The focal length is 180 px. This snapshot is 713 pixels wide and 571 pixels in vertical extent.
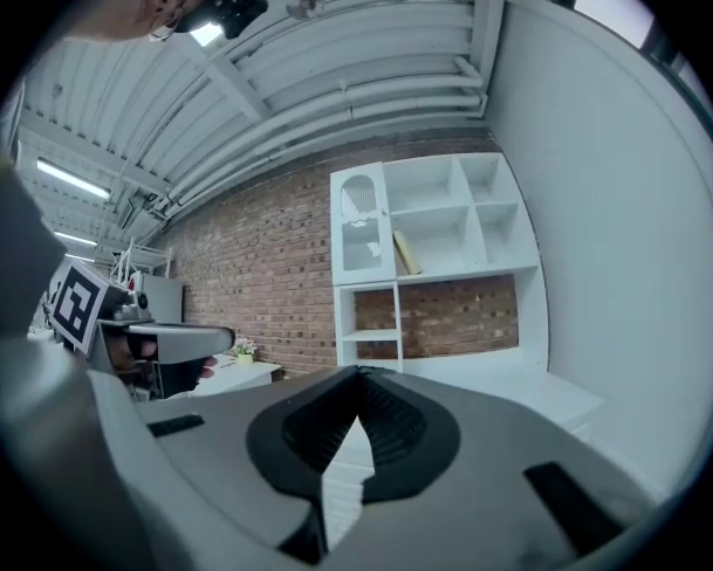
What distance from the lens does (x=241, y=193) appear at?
1567 mm

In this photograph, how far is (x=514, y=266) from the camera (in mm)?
641

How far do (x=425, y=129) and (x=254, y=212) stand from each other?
1710 mm

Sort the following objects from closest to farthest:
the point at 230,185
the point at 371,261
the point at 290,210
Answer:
the point at 371,261 < the point at 290,210 < the point at 230,185

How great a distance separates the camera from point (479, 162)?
2.433 ft

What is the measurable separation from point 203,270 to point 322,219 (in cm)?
153.2

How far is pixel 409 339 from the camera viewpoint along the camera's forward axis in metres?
1.024

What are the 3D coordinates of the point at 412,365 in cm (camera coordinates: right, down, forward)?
(30.9, 44.5, 90.8)

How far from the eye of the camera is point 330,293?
1.189 m

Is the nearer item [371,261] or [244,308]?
[371,261]

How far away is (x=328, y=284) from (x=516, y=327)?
1.263 m

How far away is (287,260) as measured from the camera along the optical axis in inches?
51.37

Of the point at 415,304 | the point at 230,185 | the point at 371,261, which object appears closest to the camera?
the point at 371,261

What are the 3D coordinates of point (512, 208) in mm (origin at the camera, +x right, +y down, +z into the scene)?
(808, -392, 691)

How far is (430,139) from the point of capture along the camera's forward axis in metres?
1.112

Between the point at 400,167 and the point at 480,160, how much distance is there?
0.462m

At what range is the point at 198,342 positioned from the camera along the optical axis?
0.421ft

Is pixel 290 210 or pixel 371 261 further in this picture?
pixel 290 210

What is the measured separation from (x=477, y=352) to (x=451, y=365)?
22.9cm

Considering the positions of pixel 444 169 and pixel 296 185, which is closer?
pixel 444 169

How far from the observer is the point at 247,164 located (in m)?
1.364

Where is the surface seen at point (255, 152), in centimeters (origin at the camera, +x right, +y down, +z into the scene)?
(-90.3, -118.2, 121.9)

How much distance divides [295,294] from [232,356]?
0.889 m
